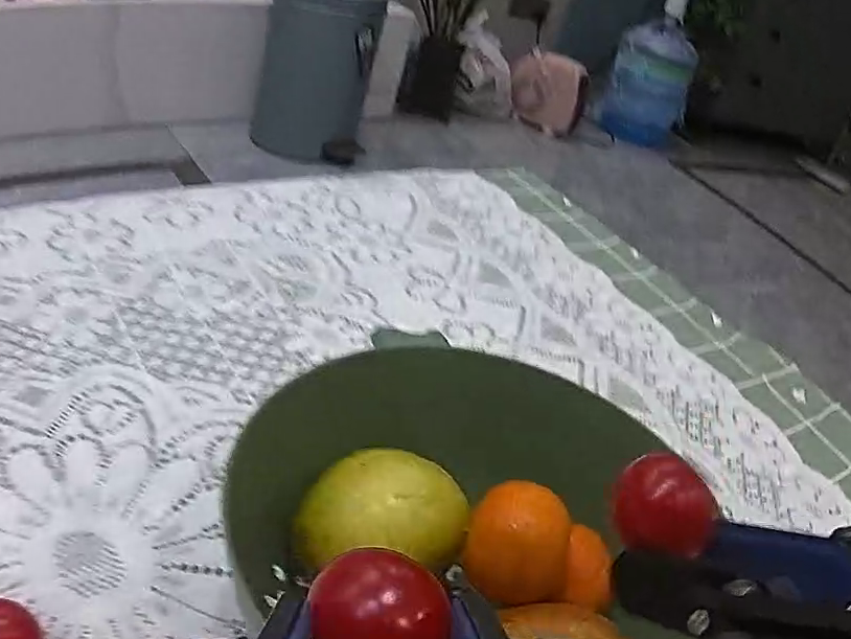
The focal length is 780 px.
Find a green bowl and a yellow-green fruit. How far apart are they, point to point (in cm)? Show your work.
Green bowl: pixel (487, 416), depth ≈ 34.3 cm
Yellow-green fruit: pixel (376, 497), depth ≈ 29.4 cm
Gap in the image plane ≈ 5.7 cm
Depth gap = 34.3 - 29.4 = 4.9 cm
Straight-line distance = √(gap in the image plane² + depth gap²) = √(5.7² + 4.9²) = 7.5 cm
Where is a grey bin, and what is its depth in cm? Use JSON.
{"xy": [324, 20], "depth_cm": 144.4}
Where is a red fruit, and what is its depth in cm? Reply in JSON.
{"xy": [661, 502], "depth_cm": 18.7}
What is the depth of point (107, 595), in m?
0.29
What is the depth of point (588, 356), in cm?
50.7
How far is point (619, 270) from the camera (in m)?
0.63
